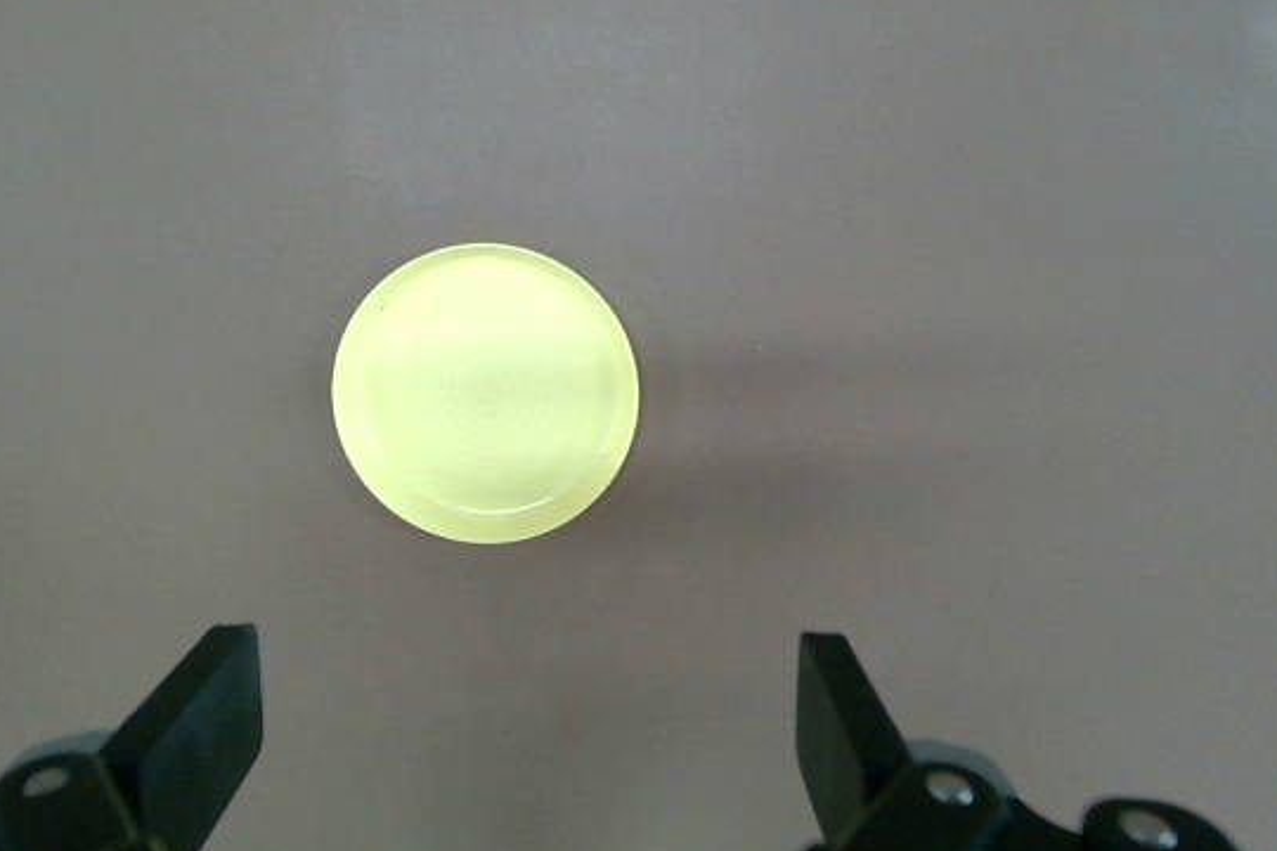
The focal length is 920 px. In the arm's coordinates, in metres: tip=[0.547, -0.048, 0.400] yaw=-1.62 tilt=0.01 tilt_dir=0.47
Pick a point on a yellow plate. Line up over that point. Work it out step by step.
Yellow plate: at (483, 362)
Spot straight below the gripper: (577, 347)
Gap right in the picture ≈ -0.059 m
Gap up in the picture ≈ -0.010 m
Picture right, in the arm's axes = (cos(yaw), sin(yaw)) = (cos(-1.62), sin(-1.62)) = (-0.049, -0.999)
Picture up, in the arm's axes = (-sin(yaw), cos(yaw)) = (0.999, -0.049)
Move = gap right × picture right + gap up × picture up = -0.059 × (-0.049, -0.999) + (-0.010) × (0.999, -0.049) = (-0.007, 0.059) m
Goal = tip + move = (0.547, -0.048) + (-0.007, 0.059) = (0.540, 0.011) m
Distance to move = √((-0.007)² + 0.059²) = 0.059 m
Already lined up (within 0.02 m)? 0.059 ≥ 0.02, so no
